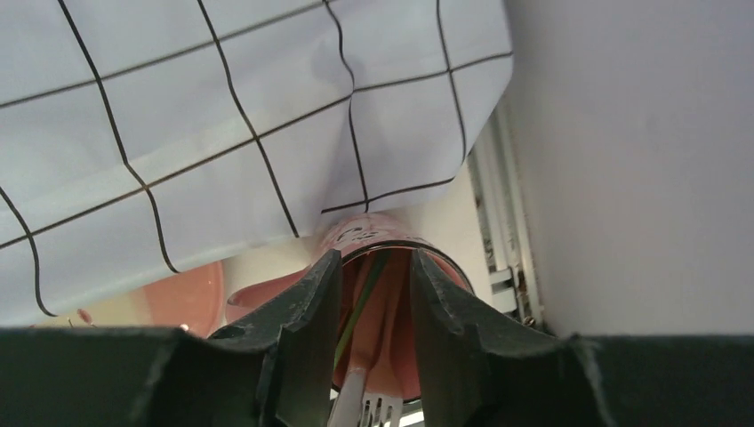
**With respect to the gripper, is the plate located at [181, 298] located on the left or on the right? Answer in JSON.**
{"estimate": "left"}

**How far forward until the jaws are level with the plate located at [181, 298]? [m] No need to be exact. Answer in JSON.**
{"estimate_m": 0.04}

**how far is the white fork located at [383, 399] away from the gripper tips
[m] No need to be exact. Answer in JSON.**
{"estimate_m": 0.10}

